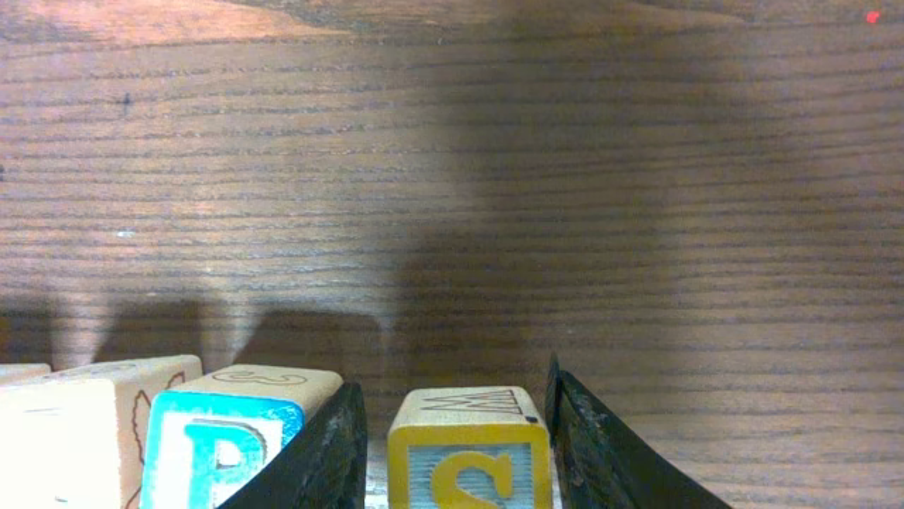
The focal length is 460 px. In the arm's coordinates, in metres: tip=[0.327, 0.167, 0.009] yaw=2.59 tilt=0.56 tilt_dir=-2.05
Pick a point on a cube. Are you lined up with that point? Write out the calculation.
Cube: pixel (469, 437)
Going straight down, the gripper lands at: (446, 421)
Error right in the image ≈ 0.005 m
Error up in the image ≈ 0.001 m
Image right, in the arm's axes = (cos(yaw), sin(yaw)) = (cos(2.59), sin(2.59)) = (-0.852, 0.524)
Image up, in the arm's axes = (-sin(yaw), cos(yaw)) = (-0.524, -0.852)
Move = error right × image right + error up × image up = 0.005 × (-0.852, 0.524) + 0.001 × (-0.524, -0.852) = (-0.005, 0.002) m
Goal = tip + move = (0.327, 0.167) + (-0.005, 0.002) = (0.322, 0.169) m
Length of the move = √((-0.005)² + 0.002²) = 0.005 m
Lined up (within 0.02 m)? 0.005 < 0.02, so yes
